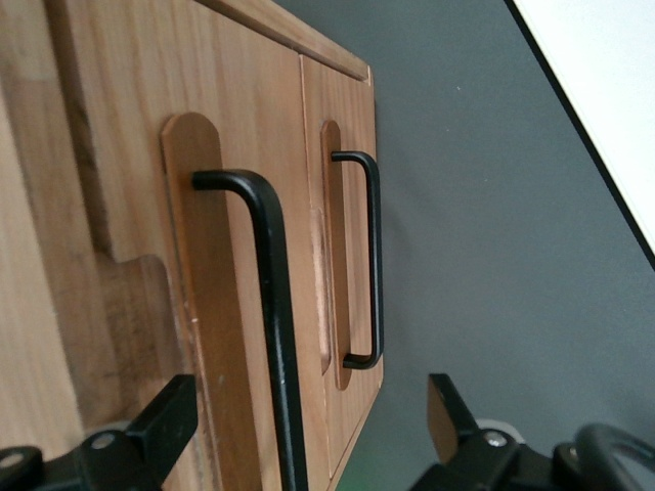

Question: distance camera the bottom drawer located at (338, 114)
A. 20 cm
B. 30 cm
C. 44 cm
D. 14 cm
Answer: B

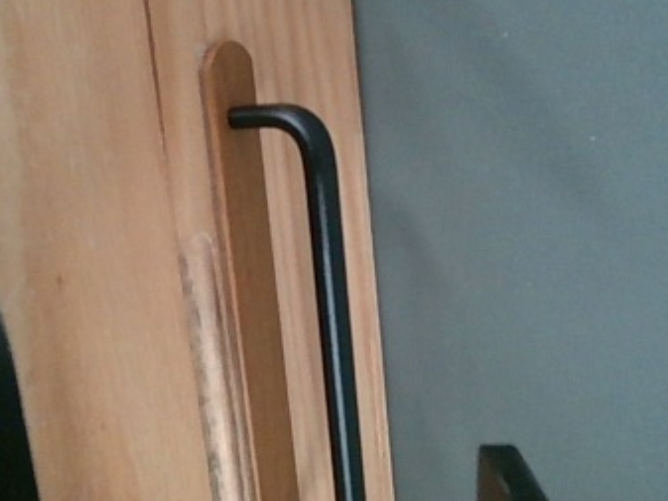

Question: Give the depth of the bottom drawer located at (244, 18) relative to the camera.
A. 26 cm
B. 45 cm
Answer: A

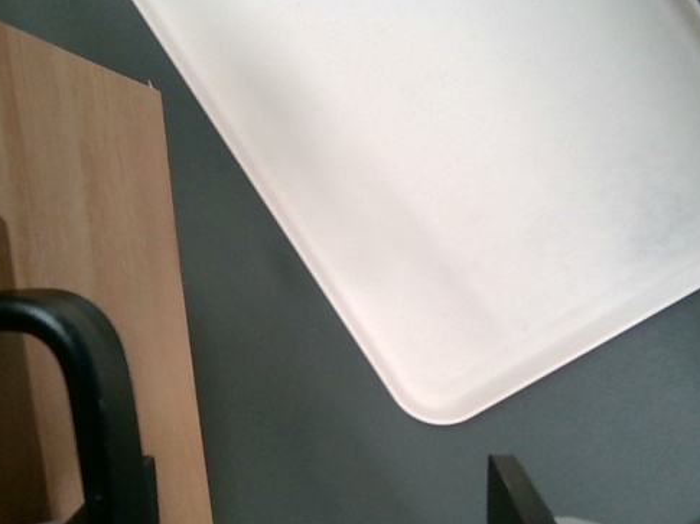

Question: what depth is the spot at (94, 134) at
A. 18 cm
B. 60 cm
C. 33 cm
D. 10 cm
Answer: A

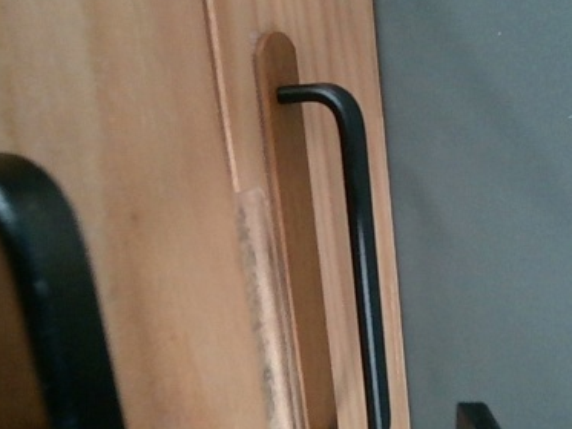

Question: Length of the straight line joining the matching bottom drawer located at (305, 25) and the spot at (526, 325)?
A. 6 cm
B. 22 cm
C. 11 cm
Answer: B

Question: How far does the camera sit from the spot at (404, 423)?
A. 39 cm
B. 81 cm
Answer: A

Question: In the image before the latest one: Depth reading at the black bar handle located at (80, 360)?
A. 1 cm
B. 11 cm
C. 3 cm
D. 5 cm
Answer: B

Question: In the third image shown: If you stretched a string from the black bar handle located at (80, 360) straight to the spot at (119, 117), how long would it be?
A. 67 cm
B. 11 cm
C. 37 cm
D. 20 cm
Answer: B

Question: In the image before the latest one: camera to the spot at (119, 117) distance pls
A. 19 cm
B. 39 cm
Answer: A

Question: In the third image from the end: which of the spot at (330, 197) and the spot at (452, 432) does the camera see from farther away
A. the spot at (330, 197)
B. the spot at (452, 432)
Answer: B

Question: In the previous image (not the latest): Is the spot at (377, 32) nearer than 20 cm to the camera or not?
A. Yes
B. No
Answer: B

